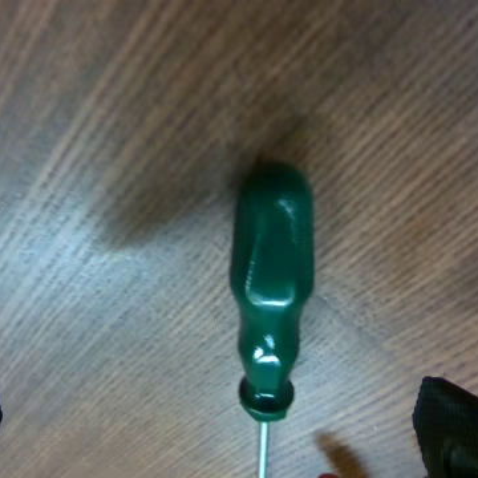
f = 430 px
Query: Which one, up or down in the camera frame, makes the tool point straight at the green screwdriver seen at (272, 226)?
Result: Up.
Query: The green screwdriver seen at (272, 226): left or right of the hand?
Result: Right.
